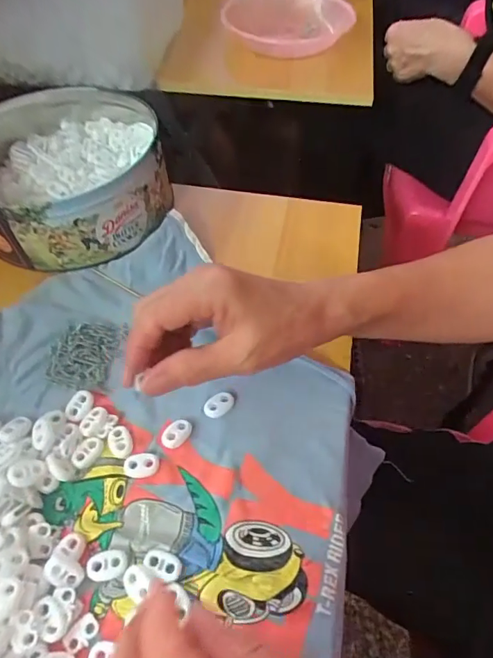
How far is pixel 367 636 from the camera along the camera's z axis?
40.4cm

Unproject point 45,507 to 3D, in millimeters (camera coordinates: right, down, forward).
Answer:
(-127, 112, 293)

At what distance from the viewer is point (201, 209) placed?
0.488 meters

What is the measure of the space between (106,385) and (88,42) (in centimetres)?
48.1

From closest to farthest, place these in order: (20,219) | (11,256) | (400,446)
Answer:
(20,219) → (11,256) → (400,446)

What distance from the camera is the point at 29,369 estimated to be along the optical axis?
1.129ft

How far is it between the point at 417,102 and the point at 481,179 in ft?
0.458

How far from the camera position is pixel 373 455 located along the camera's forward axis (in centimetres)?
39.6

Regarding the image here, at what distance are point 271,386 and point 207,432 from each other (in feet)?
0.191

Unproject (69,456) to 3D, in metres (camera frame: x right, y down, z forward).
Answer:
(-0.117, 0.084, 0.307)

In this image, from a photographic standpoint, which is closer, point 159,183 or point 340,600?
point 340,600

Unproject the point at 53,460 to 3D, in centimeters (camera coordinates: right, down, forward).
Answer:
(-12.4, 8.4, 29.9)

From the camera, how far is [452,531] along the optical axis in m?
0.447

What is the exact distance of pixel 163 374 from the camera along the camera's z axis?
27.5 centimetres

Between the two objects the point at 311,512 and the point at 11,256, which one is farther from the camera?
the point at 11,256

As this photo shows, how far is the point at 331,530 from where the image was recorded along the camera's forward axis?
28.3cm

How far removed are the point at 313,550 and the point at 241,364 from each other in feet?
0.388

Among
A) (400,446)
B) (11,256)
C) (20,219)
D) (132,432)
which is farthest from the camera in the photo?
(400,446)

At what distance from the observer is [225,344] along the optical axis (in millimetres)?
274

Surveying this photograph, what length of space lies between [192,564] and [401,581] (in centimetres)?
27.8

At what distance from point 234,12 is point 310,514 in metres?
0.890

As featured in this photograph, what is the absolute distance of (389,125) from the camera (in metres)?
0.688

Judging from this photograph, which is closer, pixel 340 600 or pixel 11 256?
pixel 340 600
